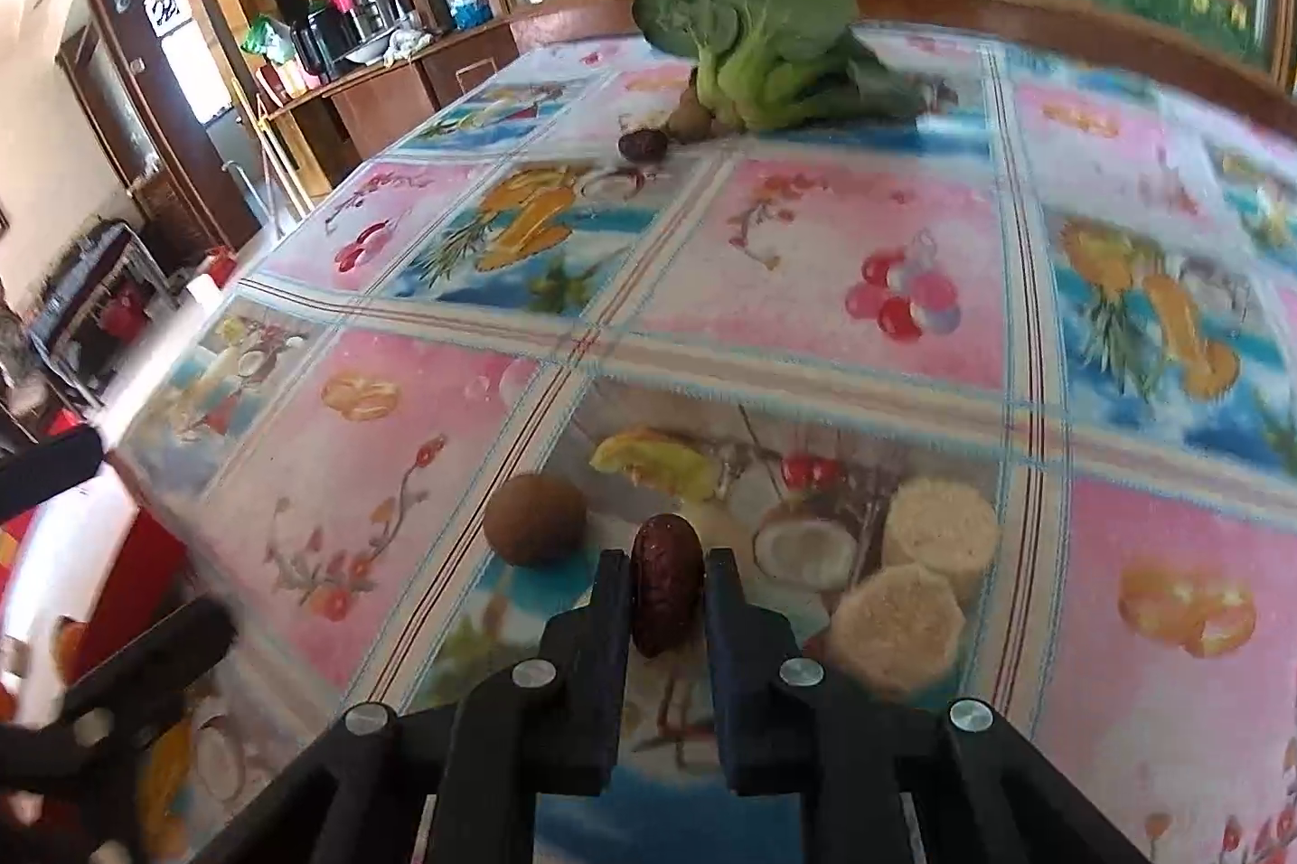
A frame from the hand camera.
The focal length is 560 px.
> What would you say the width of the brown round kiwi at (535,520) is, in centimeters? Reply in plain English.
In reality, the brown round kiwi at (535,520) is 2.6 centimeters wide.
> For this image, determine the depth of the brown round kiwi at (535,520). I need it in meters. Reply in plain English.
The distance between the lens and the brown round kiwi at (535,520) is 0.128 meters.
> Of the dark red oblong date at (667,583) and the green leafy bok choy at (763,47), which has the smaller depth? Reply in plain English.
Looking at the dark red oblong date at (667,583) and the green leafy bok choy at (763,47), what sits nearer the lens is the dark red oblong date.
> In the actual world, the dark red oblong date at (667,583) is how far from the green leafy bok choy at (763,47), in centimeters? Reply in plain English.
The distance from the dark red oblong date at (667,583) to the green leafy bok choy at (763,47) is 24.3 centimeters.
